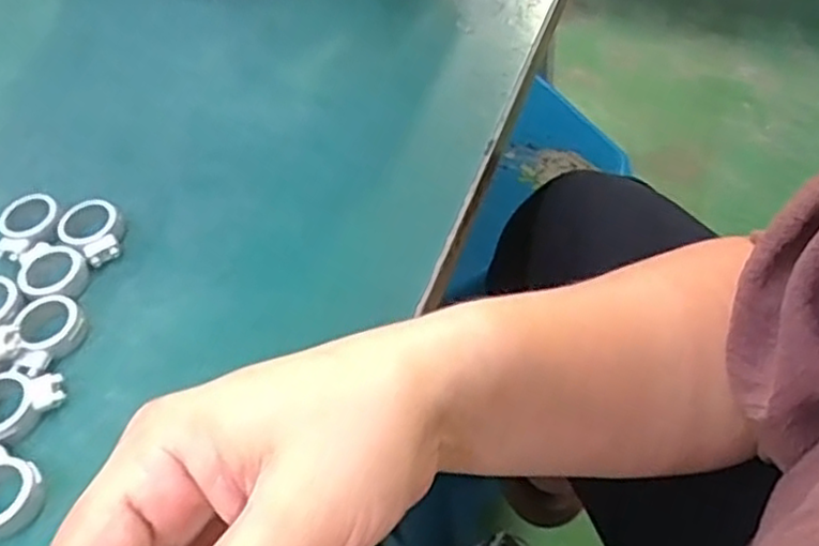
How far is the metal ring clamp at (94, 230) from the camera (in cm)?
32.5
